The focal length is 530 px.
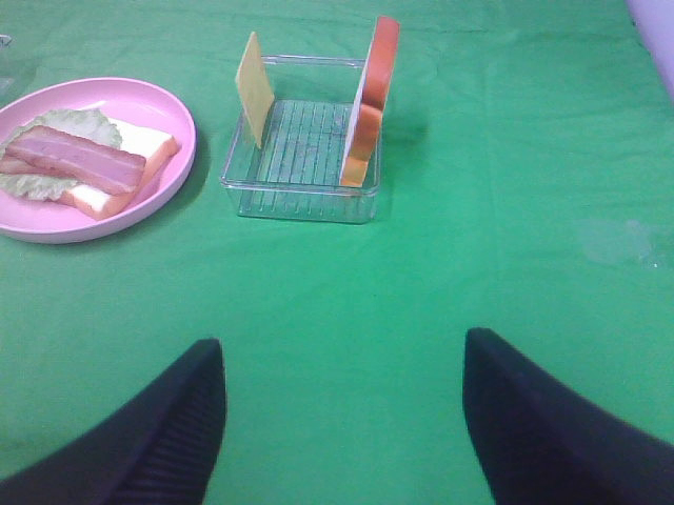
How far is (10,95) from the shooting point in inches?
22.75

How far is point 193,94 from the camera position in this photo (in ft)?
1.91

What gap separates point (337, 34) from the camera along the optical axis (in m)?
0.66

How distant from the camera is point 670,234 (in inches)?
17.95

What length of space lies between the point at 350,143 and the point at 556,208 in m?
0.20

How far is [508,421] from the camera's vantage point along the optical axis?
0.313 ft

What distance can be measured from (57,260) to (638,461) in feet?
1.50

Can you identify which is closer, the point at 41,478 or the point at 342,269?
the point at 41,478

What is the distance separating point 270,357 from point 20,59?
0.50 meters

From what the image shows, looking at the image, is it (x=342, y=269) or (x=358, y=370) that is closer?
(x=358, y=370)

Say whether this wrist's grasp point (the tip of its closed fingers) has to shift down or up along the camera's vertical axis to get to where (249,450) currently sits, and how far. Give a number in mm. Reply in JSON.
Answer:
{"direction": "down", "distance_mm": 108}

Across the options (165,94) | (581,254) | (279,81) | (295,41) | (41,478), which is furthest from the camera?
(295,41)

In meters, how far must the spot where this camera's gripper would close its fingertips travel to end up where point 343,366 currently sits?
0.26

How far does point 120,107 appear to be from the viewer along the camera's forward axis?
550 mm

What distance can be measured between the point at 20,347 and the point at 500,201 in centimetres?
40.6

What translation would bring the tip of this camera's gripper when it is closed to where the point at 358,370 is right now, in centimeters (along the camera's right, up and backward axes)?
(1.5, -6.7, -25.4)

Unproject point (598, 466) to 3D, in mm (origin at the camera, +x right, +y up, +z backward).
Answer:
(33, -29, -67)

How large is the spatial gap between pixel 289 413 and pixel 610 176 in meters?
0.37

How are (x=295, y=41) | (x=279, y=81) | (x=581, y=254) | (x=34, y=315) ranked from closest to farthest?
(x=34, y=315), (x=581, y=254), (x=279, y=81), (x=295, y=41)

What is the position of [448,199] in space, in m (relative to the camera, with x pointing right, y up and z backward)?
(0.101, 0.031, -0.481)

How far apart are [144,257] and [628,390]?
0.38 metres

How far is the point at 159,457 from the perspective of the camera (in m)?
0.08

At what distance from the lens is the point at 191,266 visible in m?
0.43

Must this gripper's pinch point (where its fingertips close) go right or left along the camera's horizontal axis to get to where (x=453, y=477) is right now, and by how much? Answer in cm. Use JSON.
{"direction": "right", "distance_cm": 7.2}

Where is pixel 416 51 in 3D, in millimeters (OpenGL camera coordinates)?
(95, 220, -636)

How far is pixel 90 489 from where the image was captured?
0.06 metres

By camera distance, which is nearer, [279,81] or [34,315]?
[34,315]
